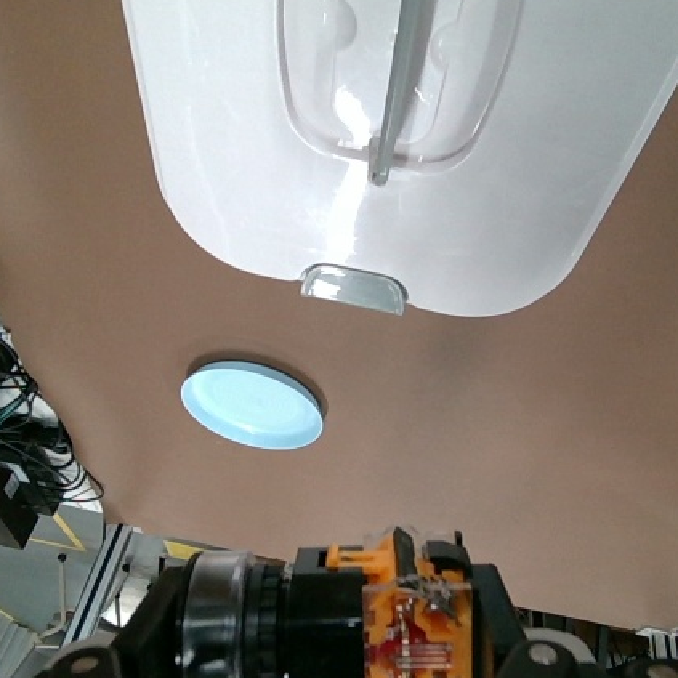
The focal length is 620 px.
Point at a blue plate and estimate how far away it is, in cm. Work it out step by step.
Pixel: (244, 401)
Opposite edges: (181, 390), (322, 418)
Apparent size = √((322 - 181)² + (418 - 390)²) = 144 px
Physical size ≈ 18.2 cm
Depth = focal length × physical size / apparent size = 620 × 18.2 / 144 = 78.4 cm
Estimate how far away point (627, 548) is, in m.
0.96
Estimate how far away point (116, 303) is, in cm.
68.0
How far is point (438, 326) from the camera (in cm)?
62.1
